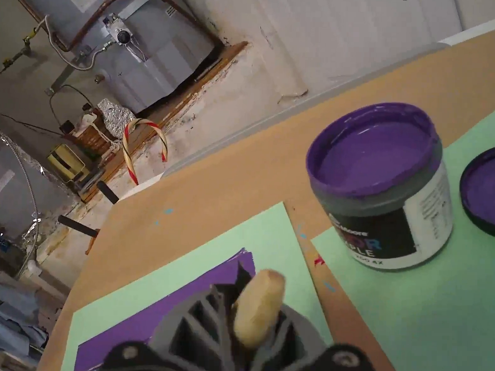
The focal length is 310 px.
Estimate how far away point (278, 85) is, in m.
1.670
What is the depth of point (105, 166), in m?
1.418
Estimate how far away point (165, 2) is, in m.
1.371
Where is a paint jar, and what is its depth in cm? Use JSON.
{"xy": [375, 167], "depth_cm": 16.5}
